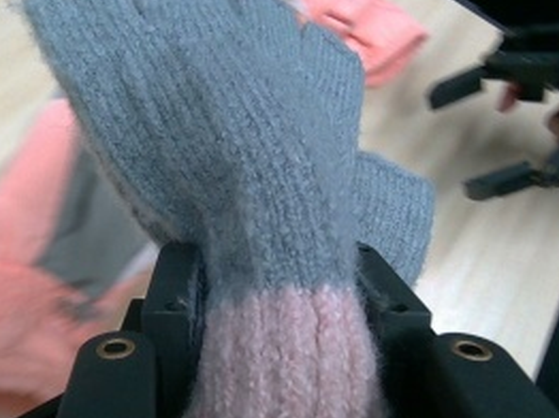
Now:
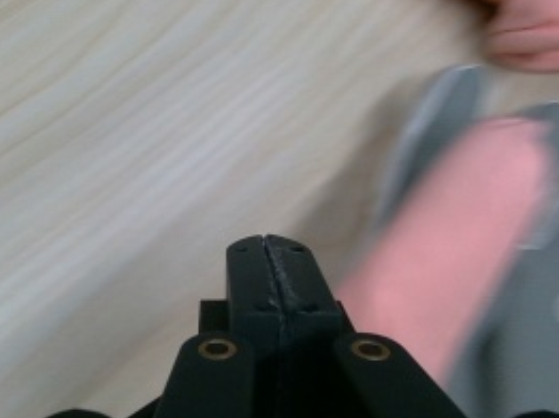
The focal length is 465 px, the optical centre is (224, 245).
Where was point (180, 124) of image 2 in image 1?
hidden
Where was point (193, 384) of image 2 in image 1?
on the gripper
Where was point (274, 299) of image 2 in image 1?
on the gripper
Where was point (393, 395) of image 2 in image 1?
on the gripper
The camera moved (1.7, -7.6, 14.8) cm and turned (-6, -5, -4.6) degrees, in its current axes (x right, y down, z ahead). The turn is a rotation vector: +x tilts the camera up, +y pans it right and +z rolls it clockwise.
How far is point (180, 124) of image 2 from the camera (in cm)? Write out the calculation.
In image 1: hidden, so can't triangulate
Estimated depth ≈ 19.0 cm
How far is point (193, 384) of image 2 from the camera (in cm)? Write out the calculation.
In image 1: it moves with the camera, so can't triangulate
Estimated depth ≈ 6.6 cm
